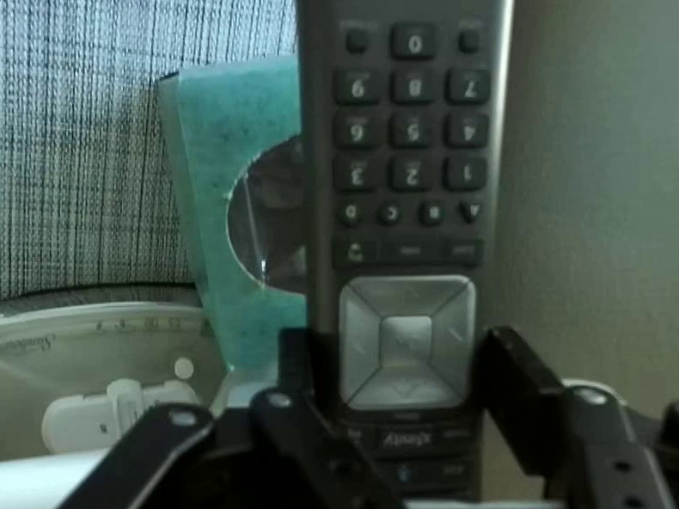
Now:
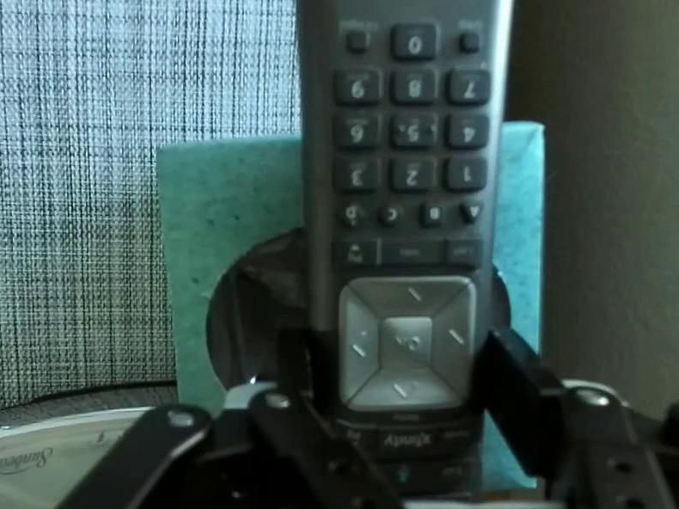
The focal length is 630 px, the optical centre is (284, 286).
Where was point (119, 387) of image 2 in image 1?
[105, 286]
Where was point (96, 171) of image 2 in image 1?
[98, 88]
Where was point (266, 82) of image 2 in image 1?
[258, 24]
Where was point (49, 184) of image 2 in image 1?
[52, 96]
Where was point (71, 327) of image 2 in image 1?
[64, 230]
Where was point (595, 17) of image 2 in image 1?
[524, 5]
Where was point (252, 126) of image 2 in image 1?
[241, 63]
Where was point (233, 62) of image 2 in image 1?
[231, 2]
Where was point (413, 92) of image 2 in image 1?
moved
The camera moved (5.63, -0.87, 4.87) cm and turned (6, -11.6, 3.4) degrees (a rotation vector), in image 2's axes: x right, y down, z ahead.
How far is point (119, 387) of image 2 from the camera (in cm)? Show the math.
Same point in image 1: (105, 286)
Lens distortion: small
With the camera's turn undone = (105, 286) rotated by (-6, 11.6, -3.4) degrees = (239, 358)
Shift in x = 239 - 119 = 120 px
Pixels from centre = 239 - 284 = -45 px
Depth = (focal length * move right - pixels from centre * move ahead) / shift = (630 * 5.63 - (-45) * 4.87) / 120 = (3546.9 - (-219.15)) / 120 = 3766.05 / 120 = 31.4 cm
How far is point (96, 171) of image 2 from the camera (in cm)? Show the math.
Same point in image 1: (98, 88)
Lens distortion: small
With the camera's turn undone = (98, 88) rotated by (-6, 11.6, -3.4) degrees = (225, 172)
Shift in x = 225 - 96 = 129 px
Pixels from centre = 225 - 284 = -59 px
Depth = (focal length * move right - pixels from centre * move ahead) / shift = (630 * 5.63 - (-59) * 4.87) / 129 = (3546.9 - (-287.33)) / 129 = 3834.23 / 129 = 29.7 cm
